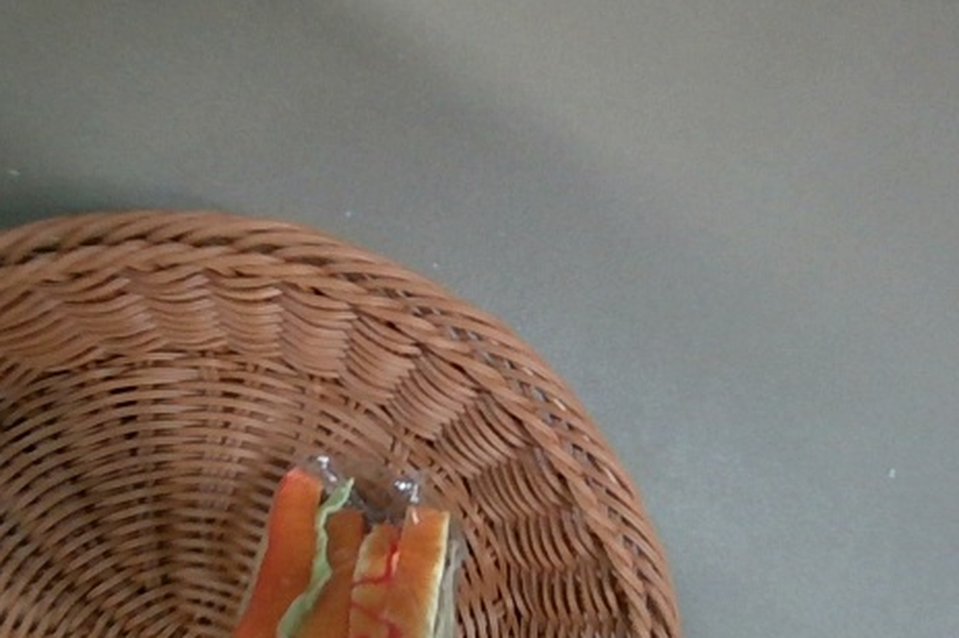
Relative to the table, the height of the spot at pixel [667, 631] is 5 cm.
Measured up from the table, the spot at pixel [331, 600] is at 8 cm.
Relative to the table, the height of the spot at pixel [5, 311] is 4 cm.
